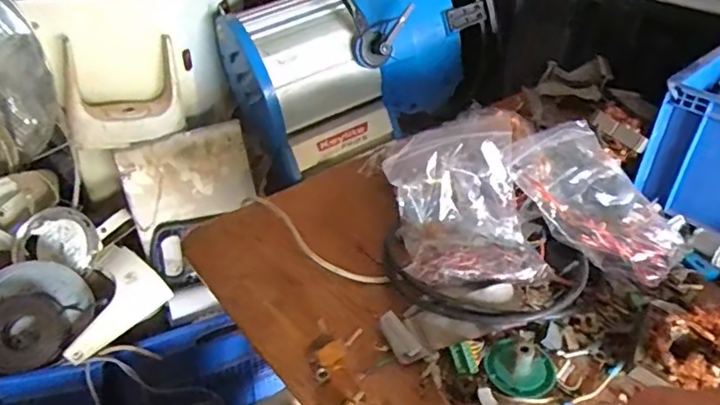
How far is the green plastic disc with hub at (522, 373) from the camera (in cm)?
54.9
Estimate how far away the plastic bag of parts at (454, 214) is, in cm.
64.5
